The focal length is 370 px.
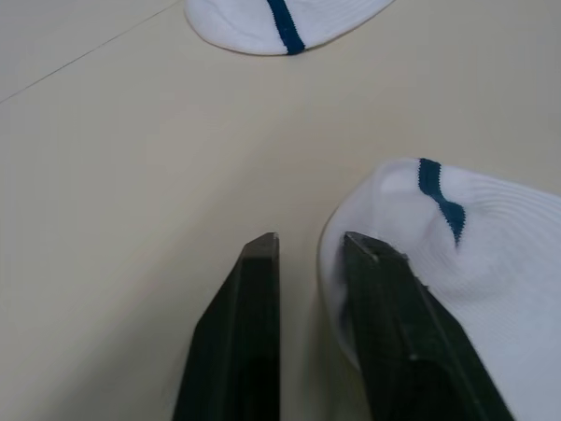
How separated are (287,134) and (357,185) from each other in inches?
1.32

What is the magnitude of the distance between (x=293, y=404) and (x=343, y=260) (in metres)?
0.04

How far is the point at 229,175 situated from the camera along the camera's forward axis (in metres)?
0.12

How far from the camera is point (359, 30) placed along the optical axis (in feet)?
0.56

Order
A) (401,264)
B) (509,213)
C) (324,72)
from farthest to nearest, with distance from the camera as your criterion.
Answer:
(324,72), (509,213), (401,264)

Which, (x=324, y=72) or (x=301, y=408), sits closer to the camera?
(x=301, y=408)

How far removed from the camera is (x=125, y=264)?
0.10m

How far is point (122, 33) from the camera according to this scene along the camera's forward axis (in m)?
0.17

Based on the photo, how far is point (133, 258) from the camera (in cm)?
10.5

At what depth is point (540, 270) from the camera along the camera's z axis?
97 millimetres

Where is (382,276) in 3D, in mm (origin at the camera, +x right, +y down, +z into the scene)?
(19, 13, 71)

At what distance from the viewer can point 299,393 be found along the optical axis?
85 mm

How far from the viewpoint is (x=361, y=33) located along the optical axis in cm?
16.9

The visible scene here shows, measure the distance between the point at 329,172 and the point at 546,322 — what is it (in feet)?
0.23

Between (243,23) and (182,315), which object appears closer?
(182,315)

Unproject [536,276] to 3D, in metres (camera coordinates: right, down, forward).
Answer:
(0.067, 0.017, 0.097)

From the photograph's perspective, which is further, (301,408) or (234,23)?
(234,23)

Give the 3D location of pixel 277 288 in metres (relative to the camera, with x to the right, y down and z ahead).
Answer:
(-0.001, 0.016, 0.074)

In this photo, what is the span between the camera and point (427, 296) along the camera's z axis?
2.76 inches

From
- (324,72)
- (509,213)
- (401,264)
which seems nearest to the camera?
(401,264)

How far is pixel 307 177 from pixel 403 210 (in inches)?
1.21
